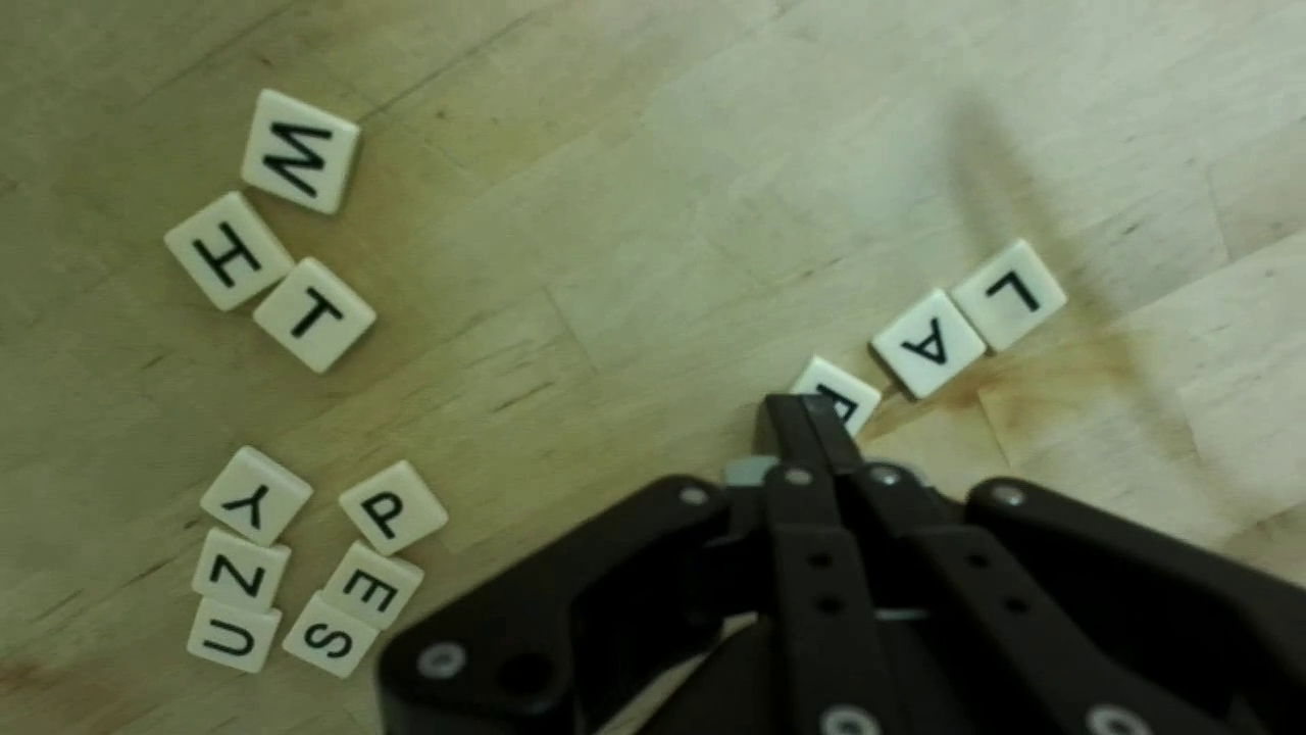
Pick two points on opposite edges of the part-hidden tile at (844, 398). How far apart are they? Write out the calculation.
True size ≈ 1.9 cm
Endpoints: (803, 370), (870, 417)
Size in the image = √((870 - 803)² + (417 - 370)²) = 82 px
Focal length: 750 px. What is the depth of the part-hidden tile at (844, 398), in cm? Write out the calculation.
Depth = focal length × true size / size in the image = 750 × 1.9 / 82 = 17.4 cm
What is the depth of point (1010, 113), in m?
0.153
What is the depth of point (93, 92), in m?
0.146
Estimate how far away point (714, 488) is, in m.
0.122
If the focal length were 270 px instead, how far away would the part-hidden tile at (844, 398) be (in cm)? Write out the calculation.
Depth = focal length × true size / size in the image = 270 × 1.9 / 82 = 6.3 cm
